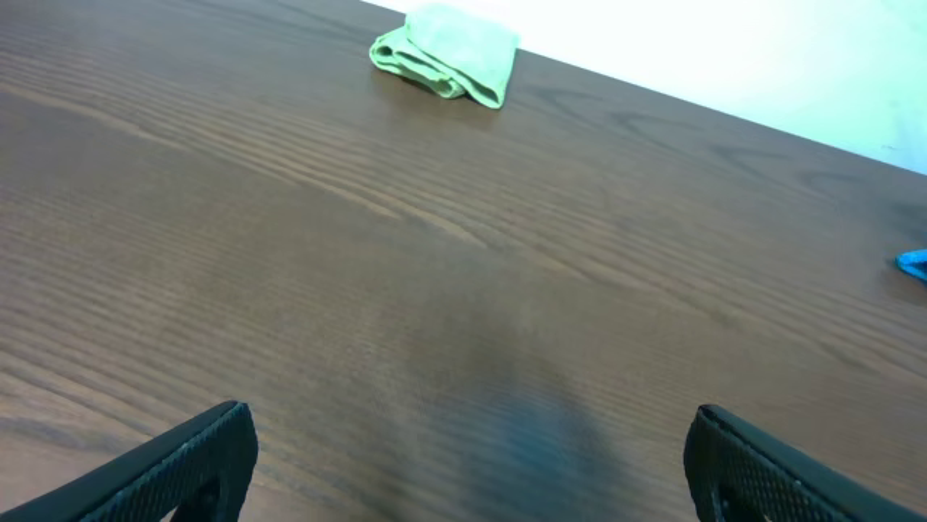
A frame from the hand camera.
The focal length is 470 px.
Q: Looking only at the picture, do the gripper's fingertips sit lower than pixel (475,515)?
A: No.
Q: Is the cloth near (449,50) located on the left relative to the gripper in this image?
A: Yes.
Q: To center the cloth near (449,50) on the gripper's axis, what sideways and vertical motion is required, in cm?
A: Left: 1.7 cm / up: 5.7 cm.
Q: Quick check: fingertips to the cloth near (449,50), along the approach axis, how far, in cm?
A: 41.0 cm.
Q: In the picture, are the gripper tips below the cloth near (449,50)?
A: Yes.
